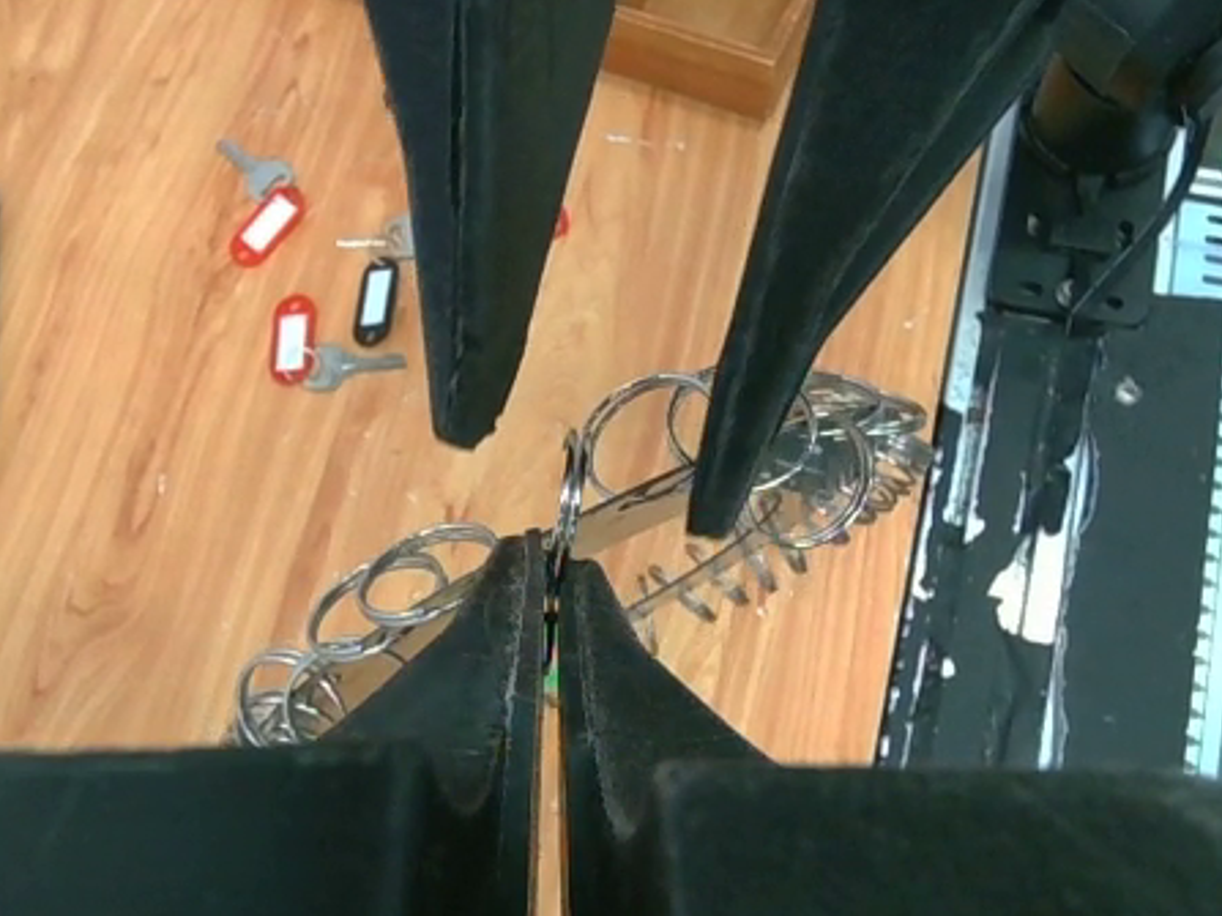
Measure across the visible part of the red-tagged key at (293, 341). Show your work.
Actual size ≈ 4.7 cm
Edge pixels: (293, 296), (293, 384)
Size in pixels = 384 − 296 = 88 px
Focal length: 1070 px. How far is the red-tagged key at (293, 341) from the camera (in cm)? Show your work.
Distance = focal length × actual size / size in pixels = 1070 × 4.7 / 88 = 57.1 cm
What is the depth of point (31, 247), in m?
0.576
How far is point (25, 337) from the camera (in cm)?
55.8
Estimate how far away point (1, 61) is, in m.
0.619
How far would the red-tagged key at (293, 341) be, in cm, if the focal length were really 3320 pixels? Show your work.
Distance = focal length × actual size / size in pixels = 3320 × 4.7 / 88 = 177.3 cm
